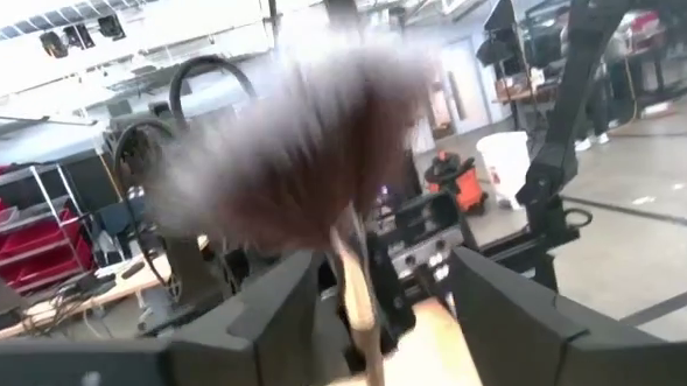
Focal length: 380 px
Of the spot at pixel <106, 301> and the spot at pixel <72, 253>, the lower depth value goes to the spot at pixel <106, 301>.
Of the spot at pixel <257, 18> and the spot at pixel <660, 223>, the lower depth value goes to the spot at pixel <660, 223>.
Of the spot at pixel <149, 5> and the spot at pixel <481, 43>, the lower depth value goes to the spot at pixel <149, 5>.
The spot at pixel <680, 255> is at a depth of 1.8 m.
The actual distance between the spot at pixel <481, 43> and the spot at pixel <660, 223> is close to 2.9 m.
